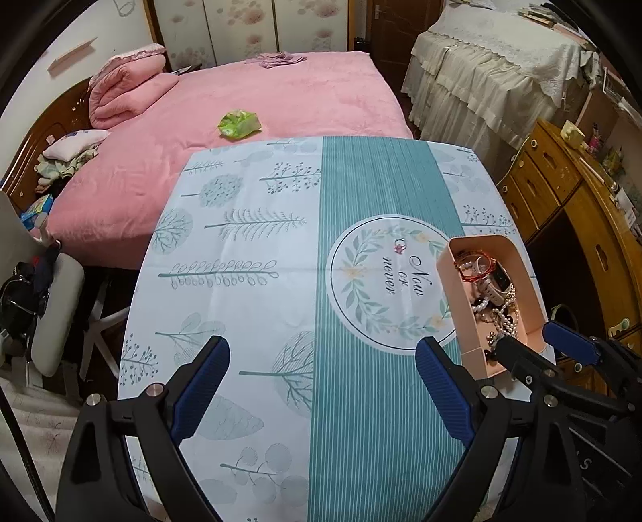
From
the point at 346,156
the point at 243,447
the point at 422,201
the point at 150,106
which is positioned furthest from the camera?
the point at 150,106

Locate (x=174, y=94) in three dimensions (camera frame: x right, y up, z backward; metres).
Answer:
(-0.995, 1.221, -1.138)

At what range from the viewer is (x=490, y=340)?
26.0 centimetres

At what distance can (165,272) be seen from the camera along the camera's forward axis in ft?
1.07

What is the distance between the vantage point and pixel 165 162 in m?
0.69

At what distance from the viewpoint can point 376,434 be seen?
22.3cm

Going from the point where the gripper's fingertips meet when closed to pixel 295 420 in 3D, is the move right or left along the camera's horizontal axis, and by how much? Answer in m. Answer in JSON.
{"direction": "left", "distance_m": 0.026}

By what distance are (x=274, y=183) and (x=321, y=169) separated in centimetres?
8.8

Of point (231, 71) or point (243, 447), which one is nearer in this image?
point (243, 447)

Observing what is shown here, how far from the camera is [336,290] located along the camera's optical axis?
306 millimetres

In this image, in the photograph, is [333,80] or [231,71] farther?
[231,71]

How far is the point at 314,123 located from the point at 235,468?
89.0cm

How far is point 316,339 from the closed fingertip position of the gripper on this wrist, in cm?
15.4

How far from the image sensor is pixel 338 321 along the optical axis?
28.8cm

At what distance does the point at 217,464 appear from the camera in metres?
0.20

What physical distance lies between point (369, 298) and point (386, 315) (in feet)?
0.10

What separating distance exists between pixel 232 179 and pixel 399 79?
9.627 ft

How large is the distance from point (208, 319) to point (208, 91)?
1418mm

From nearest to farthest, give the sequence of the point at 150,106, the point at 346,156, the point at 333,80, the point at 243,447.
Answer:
the point at 243,447
the point at 346,156
the point at 333,80
the point at 150,106

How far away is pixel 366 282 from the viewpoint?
1.017 feet

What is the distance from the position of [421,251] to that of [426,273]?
35mm

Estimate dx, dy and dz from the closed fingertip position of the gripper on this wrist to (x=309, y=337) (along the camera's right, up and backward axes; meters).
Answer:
(-0.011, -0.040, -0.149)

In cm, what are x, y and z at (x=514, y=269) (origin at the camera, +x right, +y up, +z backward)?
(29.0, 0.5, -28.4)

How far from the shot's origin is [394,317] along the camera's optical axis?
0.941 feet

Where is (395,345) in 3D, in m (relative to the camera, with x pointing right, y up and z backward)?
(0.089, -0.086, -0.270)

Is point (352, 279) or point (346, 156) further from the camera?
point (346, 156)

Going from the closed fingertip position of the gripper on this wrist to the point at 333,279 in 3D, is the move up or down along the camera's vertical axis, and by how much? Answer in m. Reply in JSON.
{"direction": "up", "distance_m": 0.026}
